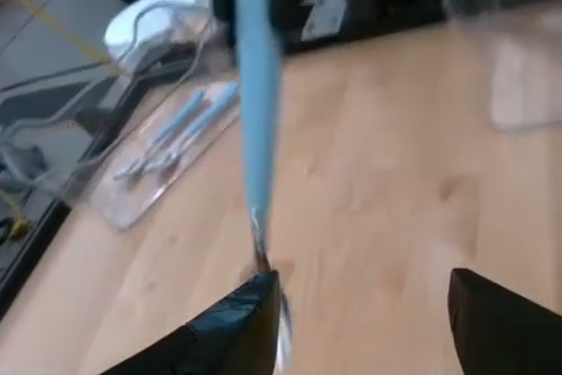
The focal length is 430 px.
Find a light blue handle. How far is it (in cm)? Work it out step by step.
Location: (259, 55)
Edges: (241, 104), (278, 102)
Apparent span = √((278 − 241)² + (104 − 102)²) = 37 px
Actual span ≈ 1.2 cm
Distance = focal length × actual span / apparent span = 430 × 1.2 / 37 = 13.9 cm
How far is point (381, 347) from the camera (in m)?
0.283
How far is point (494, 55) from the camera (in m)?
0.400
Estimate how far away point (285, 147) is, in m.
0.446
